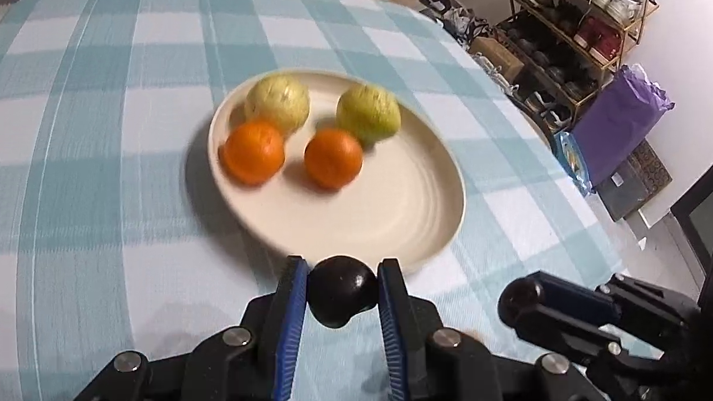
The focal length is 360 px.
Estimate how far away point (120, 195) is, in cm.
22.3
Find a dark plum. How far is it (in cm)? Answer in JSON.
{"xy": [342, 298], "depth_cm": 11.5}
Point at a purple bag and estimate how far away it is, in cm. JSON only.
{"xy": [623, 118], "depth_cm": 126.0}
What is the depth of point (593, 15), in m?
1.341
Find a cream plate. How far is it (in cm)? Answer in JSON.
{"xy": [446, 218], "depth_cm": 29.4}
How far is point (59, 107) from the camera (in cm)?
24.6
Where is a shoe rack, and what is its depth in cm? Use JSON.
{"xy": [587, 0], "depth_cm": 129.2}
